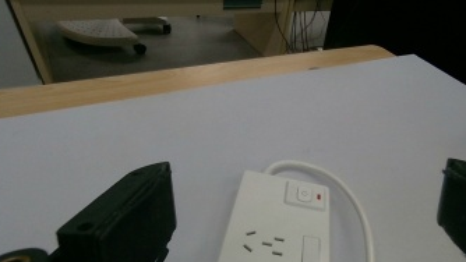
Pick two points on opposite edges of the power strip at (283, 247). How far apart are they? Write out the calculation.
Real size ≈ 8.5 cm
Edges: (222, 247), (328, 247)
Size in pixels = 328 - 222 = 106 px
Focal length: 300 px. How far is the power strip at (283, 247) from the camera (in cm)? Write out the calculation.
Distance from the camera = focal length * real size / size in pixels = 300 * 8.5 / 106 = 24.1 cm
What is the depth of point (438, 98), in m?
0.532
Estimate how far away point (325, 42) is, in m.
1.631
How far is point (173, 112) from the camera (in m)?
0.381
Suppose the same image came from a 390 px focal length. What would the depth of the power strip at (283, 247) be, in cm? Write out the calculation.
Distance from the camera = focal length * real size / size in pixels = 390 * 8.5 / 106 = 31.3 cm
